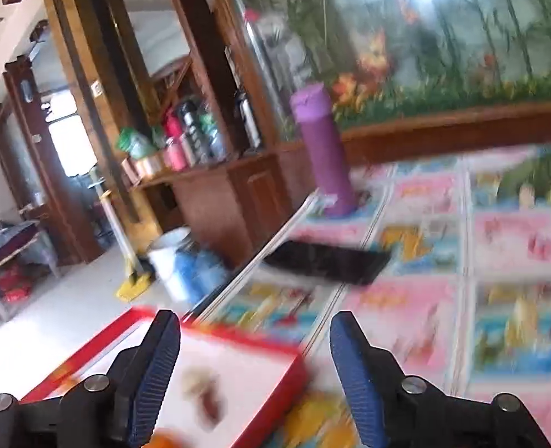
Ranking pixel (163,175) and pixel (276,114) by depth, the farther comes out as pixel (163,175).
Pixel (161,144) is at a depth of 2.03 meters.
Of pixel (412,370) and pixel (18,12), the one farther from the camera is pixel (18,12).
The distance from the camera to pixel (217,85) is 1.62 meters.
